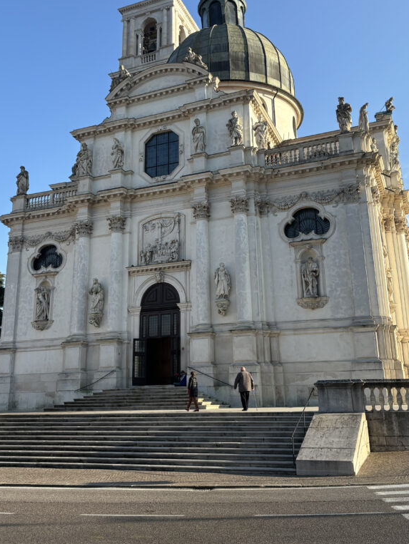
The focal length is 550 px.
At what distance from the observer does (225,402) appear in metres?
24.4

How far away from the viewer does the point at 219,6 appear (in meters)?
40.7

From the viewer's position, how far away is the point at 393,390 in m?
16.1

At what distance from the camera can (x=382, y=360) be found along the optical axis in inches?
903

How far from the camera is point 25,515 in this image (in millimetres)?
9052

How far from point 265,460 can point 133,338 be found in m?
14.3

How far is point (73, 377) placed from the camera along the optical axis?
90.7 ft

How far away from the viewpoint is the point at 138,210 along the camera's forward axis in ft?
97.3

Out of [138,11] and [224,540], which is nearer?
[224,540]

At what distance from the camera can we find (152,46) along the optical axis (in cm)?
4672

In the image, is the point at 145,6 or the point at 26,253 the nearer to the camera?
the point at 26,253

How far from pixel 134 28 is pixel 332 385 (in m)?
40.9

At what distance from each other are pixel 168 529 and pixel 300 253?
63.4 feet

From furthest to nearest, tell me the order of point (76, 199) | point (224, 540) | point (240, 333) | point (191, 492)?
point (76, 199) > point (240, 333) > point (191, 492) > point (224, 540)

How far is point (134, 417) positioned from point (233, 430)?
4.18m

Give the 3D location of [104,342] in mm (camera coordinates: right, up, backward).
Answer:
(-5001, -3509, -27652)

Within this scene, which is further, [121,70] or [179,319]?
[121,70]

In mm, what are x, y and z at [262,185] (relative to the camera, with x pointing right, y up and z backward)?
(2894, 4338, -27259)

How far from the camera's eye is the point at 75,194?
30745 mm

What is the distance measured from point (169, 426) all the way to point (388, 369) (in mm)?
10054

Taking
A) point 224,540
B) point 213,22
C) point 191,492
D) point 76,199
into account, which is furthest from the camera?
point 213,22

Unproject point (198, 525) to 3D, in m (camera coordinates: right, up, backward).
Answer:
(-0.09, -3.55, -7.93)

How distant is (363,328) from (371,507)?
15285 mm
